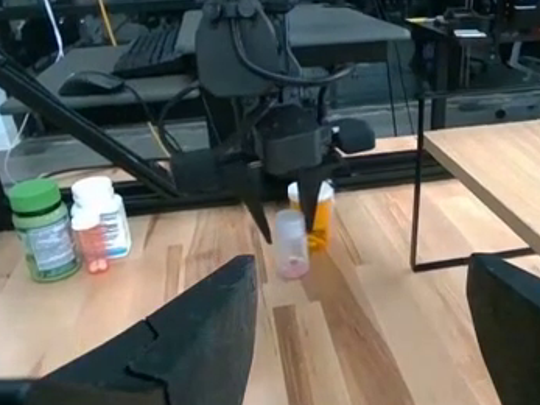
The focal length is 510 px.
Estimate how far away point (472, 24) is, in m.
2.428
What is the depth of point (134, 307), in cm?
46.1
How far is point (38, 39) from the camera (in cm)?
331.4
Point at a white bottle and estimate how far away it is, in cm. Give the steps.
Position in the image: (97, 200)
Edges: (83, 179), (127, 253)
Size in pixels = √((127 - 83)² + (253 - 179)²) = 86 px
True size ≈ 8.9 cm
Distance from the camera = focal length · true size / size in pixels = 510 · 8.9 / 86 = 52.8 cm
